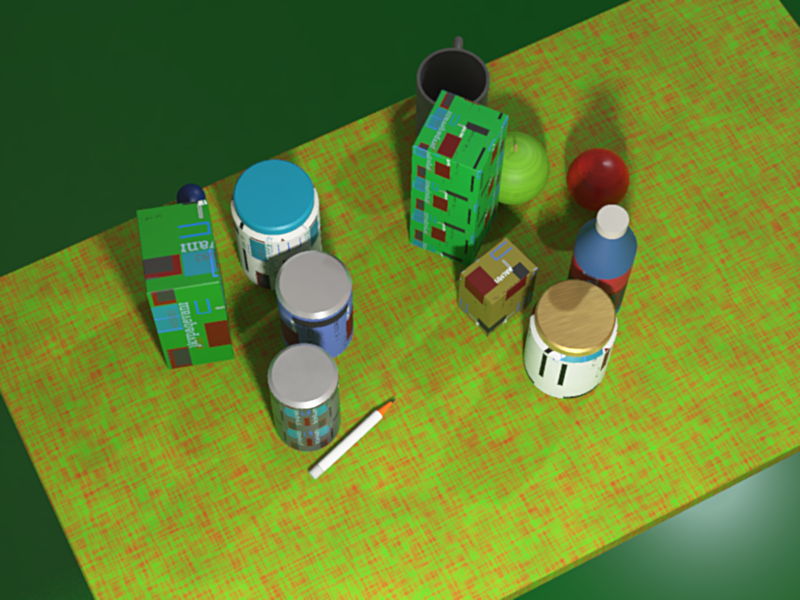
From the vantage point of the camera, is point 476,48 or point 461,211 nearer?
point 461,211

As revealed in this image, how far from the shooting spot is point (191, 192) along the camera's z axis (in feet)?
5.825

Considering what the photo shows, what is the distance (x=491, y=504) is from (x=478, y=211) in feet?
0.944

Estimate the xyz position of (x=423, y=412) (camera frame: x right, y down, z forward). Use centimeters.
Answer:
(2.4, 11.3, 170.3)

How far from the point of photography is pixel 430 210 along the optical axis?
5.587ft

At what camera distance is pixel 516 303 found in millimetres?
1725

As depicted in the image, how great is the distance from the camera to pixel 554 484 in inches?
65.79

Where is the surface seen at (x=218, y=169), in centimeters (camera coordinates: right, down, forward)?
(-30.8, -22.1, 288.4)

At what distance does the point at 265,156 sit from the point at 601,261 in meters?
1.346

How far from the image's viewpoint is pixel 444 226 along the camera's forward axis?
5.641 feet

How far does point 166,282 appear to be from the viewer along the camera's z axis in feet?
5.142

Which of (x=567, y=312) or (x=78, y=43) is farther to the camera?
(x=78, y=43)

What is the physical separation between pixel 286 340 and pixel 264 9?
1.435 m

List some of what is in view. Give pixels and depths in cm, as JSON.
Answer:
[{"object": "pen", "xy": [349, 441], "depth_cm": 167.8}]

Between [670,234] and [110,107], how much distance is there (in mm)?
1411

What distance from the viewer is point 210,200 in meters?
1.807

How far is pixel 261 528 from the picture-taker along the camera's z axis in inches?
64.92
